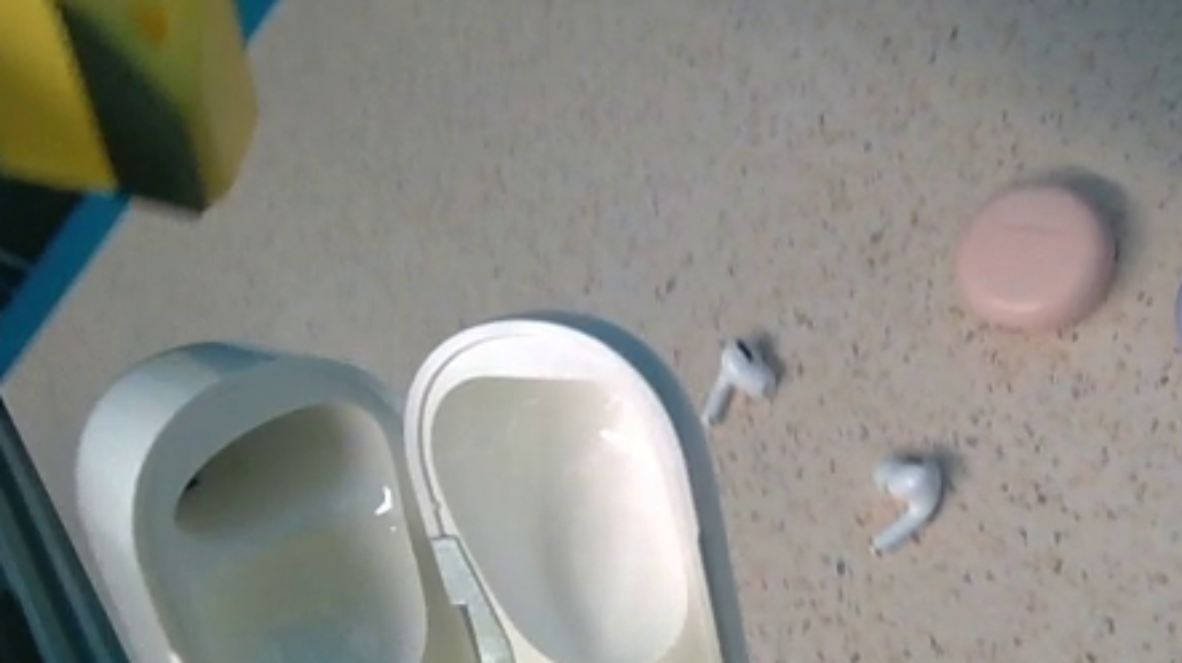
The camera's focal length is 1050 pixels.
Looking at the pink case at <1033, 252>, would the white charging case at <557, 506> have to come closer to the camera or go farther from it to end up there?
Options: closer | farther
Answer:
farther
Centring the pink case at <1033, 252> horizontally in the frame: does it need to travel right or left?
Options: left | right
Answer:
left
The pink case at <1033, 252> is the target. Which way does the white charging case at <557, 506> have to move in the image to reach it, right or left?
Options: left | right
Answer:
right
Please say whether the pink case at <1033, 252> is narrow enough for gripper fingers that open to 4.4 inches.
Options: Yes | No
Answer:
Yes
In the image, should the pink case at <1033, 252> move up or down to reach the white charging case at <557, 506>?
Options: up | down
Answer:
down
